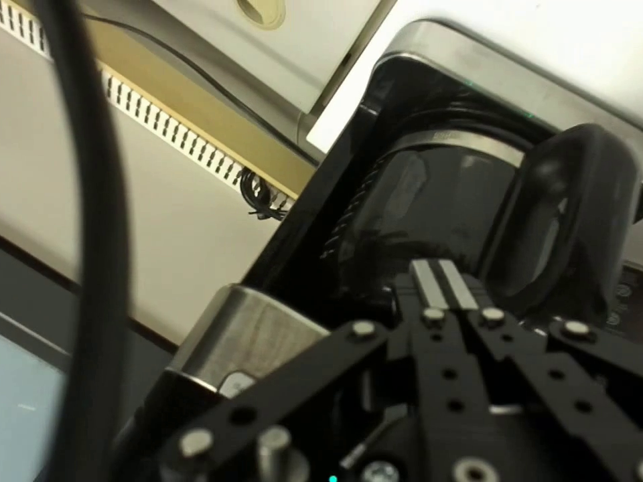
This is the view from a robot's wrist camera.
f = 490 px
Prompt: When you look at this picture and think about how far things are from the camera, which would you say is nearer, the spot at (635, 286) or the spot at (546, 223)?
Response: The spot at (546, 223)

Prompt: Which of these is closer to the viewer: the carafe at (437, 195) or the spot at (67, 246)?
Response: The carafe at (437, 195)

Prompt: What depth would a depth sensor at the camera report for the spot at (481, 221)? Answer in centimetres.
Response: About 27.6 cm

